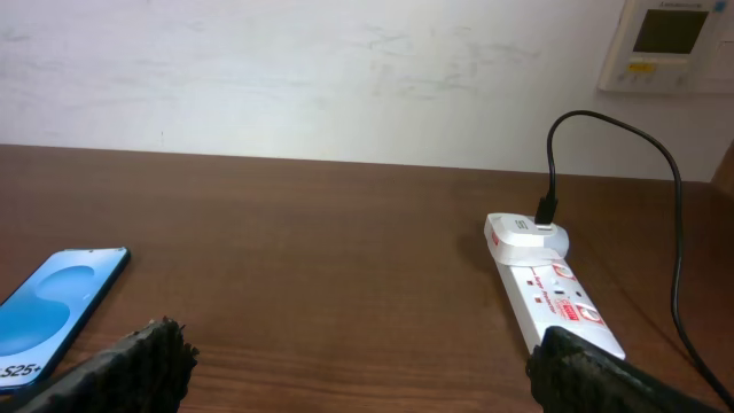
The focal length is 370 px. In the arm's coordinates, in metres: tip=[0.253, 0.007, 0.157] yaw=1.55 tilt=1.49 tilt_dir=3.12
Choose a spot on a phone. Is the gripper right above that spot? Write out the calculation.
Phone: pixel (47, 310)
Spot straight below the gripper: below the picture
Gap right in the picture ≈ -0.259 m
Gap up in the picture ≈ 0.158 m
Picture right, in the arm's axes = (cos(yaw), sin(yaw)) = (cos(1.55), sin(1.55)) = (0.021, 1.000)
Picture up, in the arm's axes = (-sin(yaw), cos(yaw)) = (-1.000, 0.021)
Move = gap right · picture right + gap up · picture up = -0.259 · (0.021, 1.000) + 0.158 · (-1.000, 0.021) = (-0.163, -0.256) m
New position = tip + move = (0.253, 0.007) + (-0.163, -0.256) = (0.090, -0.249) m
Length of the move = √((-0.163)² + (-0.256)²) = 0.303 m
Lined up (within 0.02 m)? 0.303 ≥ 0.02, so no
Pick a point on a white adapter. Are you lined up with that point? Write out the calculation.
White adapter: pixel (529, 248)
Spot straight below the gripper: below the picture
Gap right in the picture ≈ 0.157 m
Gap up in the picture ≈ 0.217 m
Picture right, in the arm's axes = (cos(yaw), sin(yaw)) = (cos(1.55), sin(1.55)) = (0.021, 1.000)
Picture up, in the arm's axes = (-sin(yaw), cos(yaw)) = (-1.000, 0.021)
Move = gap right · picture right + gap up · picture up = 0.157 · (0.021, 1.000) + 0.217 · (-1.000, 0.021) = (-0.214, 0.162) m
New position = tip + move = (0.253, 0.007) + (-0.214, 0.162) = (0.039, 0.169) m
Length of the move = √((-0.214)² + 0.162²) = 0.268 m
Lined up (within 0.02 m)? 0.268 ≥ 0.02, so no
